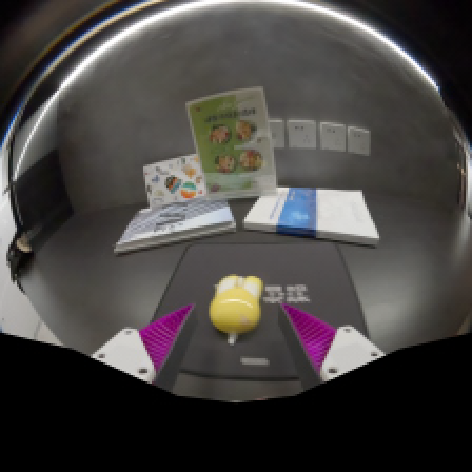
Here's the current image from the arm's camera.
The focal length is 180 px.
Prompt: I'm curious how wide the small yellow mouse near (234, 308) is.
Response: 55 mm.

